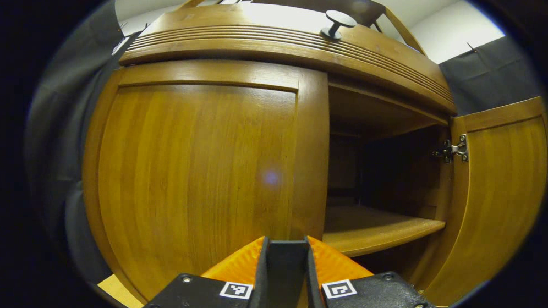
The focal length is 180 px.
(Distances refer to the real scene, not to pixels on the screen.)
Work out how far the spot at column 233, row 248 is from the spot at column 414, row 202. ~35.4 centimeters
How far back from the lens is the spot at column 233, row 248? ~12.7 centimeters
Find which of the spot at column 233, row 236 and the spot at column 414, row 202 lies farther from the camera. the spot at column 414, row 202
